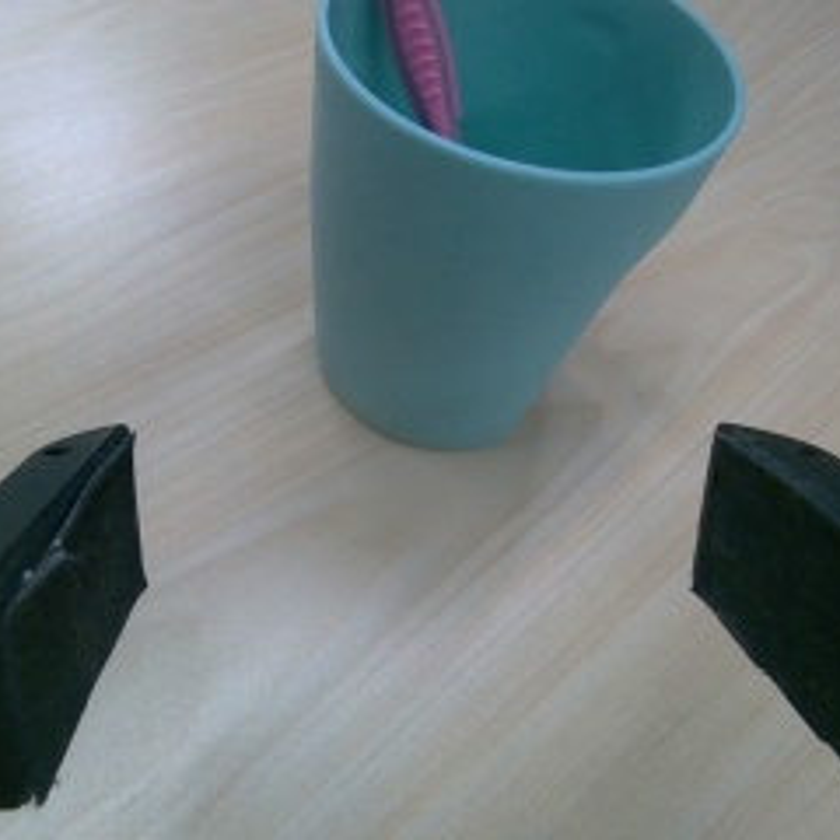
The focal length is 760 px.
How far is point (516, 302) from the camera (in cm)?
15.5
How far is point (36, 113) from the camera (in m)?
0.277
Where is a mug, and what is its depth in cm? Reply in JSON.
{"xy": [495, 246], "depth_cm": 14.1}
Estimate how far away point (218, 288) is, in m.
0.240
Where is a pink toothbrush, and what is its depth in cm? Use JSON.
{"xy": [425, 61], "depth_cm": 17.0}
